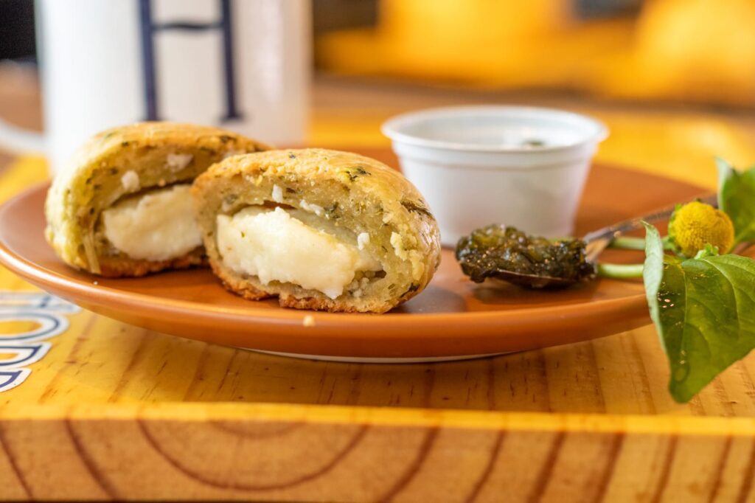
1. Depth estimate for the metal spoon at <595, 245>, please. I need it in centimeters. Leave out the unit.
37.2
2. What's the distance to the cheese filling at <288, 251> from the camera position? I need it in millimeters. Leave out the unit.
327
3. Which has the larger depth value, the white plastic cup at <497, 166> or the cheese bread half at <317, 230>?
white plastic cup
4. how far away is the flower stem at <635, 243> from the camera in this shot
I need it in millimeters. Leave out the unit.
371
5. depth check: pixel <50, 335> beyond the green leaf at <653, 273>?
yes
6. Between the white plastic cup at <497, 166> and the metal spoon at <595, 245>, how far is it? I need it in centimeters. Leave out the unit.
4.0
